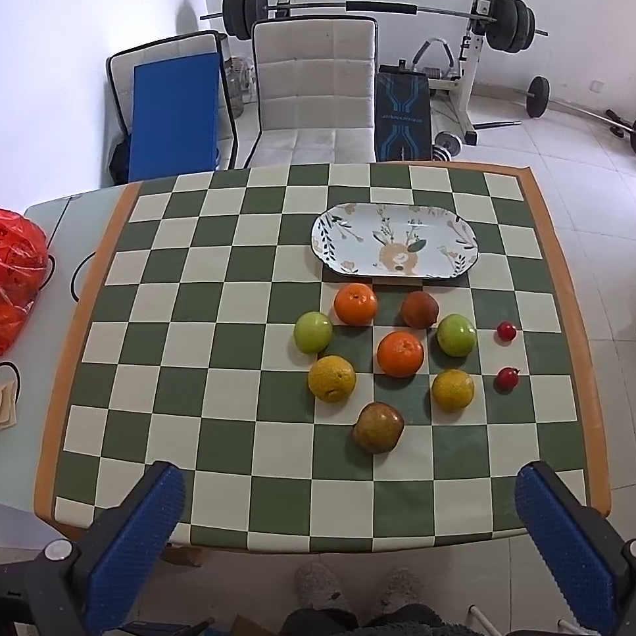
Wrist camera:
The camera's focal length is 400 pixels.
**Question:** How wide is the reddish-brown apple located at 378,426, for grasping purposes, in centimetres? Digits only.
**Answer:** 5.7

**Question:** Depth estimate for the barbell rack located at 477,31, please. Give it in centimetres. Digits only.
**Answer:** 153.9

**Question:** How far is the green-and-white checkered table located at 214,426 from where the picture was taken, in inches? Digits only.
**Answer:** 20.9

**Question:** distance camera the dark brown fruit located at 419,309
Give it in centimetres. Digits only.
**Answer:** 56.3

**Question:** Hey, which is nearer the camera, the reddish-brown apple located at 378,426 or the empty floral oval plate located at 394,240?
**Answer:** reddish-brown apple

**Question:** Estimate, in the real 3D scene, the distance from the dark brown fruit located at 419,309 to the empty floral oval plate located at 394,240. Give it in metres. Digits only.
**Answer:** 0.164

